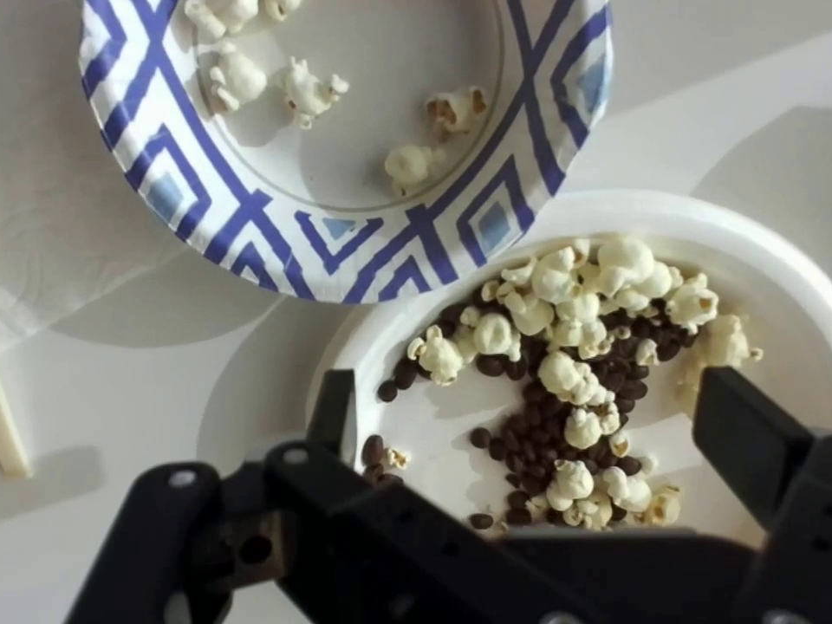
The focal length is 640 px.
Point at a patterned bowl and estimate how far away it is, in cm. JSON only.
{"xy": [269, 191], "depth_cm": 21.7}
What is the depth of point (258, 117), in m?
0.213
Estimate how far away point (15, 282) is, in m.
0.234
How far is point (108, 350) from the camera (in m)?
0.245
